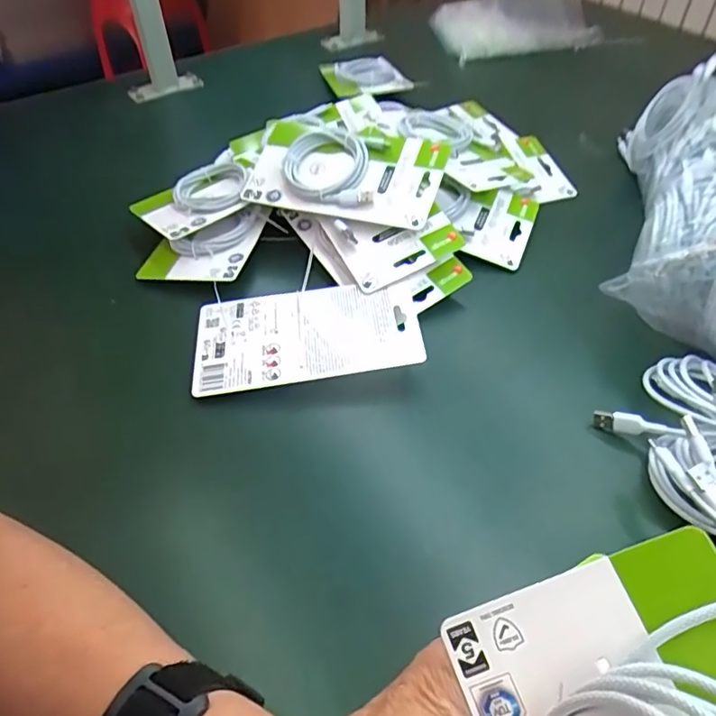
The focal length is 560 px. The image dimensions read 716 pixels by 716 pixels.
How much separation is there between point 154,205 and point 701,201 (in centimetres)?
48.7

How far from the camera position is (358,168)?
496 mm

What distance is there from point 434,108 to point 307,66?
0.245 metres

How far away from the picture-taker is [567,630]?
0.663ft

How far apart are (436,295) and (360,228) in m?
0.088

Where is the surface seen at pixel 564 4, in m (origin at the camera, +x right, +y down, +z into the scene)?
(0.292, -0.498, 0.796)

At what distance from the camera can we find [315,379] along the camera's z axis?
0.433m

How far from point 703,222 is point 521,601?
329 millimetres

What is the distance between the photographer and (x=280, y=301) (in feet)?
1.602

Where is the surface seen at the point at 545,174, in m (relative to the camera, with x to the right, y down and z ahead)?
(0.194, -0.191, 0.587)

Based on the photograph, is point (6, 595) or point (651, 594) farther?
point (6, 595)

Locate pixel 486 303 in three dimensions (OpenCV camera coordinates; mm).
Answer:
(116, -49, 511)

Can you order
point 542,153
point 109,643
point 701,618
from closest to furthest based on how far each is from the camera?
1. point 701,618
2. point 109,643
3. point 542,153

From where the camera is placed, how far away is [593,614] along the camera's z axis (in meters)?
0.200

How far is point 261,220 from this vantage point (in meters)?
0.551

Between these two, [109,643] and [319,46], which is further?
[319,46]

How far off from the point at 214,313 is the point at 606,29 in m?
0.649

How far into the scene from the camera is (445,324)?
0.516m

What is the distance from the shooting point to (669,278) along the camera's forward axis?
1.341 ft

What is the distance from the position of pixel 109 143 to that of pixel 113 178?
4.03 inches

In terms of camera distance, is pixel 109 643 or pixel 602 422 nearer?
pixel 109 643

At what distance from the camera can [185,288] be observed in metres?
0.524

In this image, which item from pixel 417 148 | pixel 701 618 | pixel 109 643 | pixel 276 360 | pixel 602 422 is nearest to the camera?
pixel 701 618
